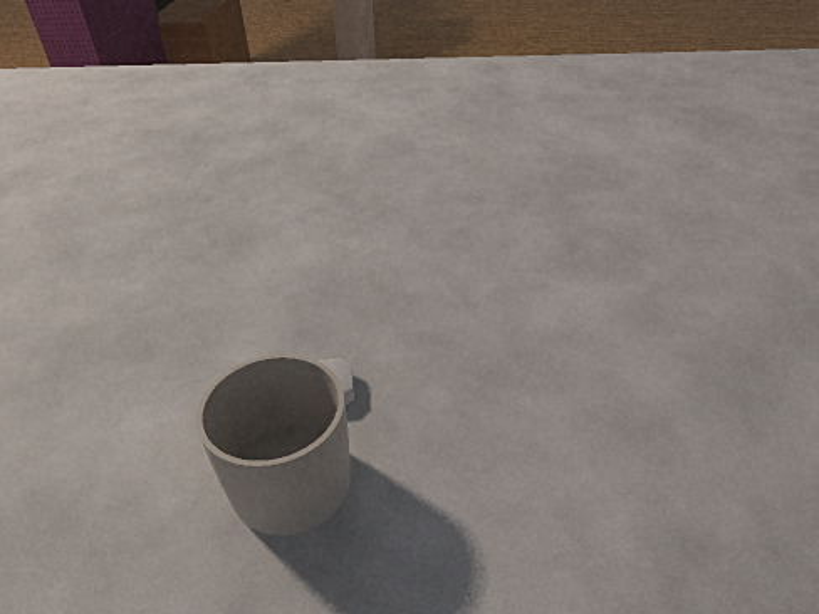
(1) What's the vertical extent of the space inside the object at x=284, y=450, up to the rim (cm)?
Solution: 4.3
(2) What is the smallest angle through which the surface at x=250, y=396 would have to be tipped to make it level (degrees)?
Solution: 88
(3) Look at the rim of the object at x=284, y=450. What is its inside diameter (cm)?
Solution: 5.3
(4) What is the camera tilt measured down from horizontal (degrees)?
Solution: 40
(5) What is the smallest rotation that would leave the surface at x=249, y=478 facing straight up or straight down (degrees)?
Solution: 89
